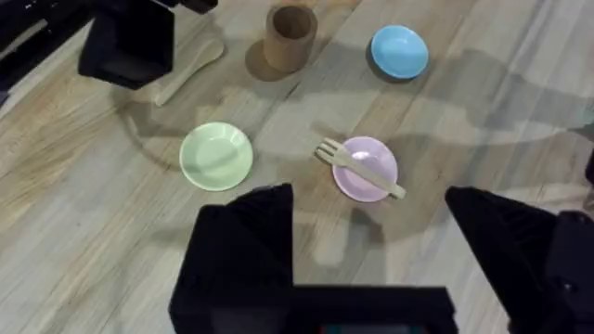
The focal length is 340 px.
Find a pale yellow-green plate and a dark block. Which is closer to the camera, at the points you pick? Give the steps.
Pale yellow-green plate: pixel (215, 157), depth ≈ 37.9 cm
Dark block: pixel (131, 42), depth ≈ 19.5 cm
Depths: 19.5 < 37.9
Closer to the camera: dark block
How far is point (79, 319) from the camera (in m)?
0.324
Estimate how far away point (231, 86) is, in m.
0.410
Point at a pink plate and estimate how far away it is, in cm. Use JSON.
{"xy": [373, 150], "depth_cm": 40.6}
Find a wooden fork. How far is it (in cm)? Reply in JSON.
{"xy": [357, 165], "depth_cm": 38.9}
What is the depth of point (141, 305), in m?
0.335
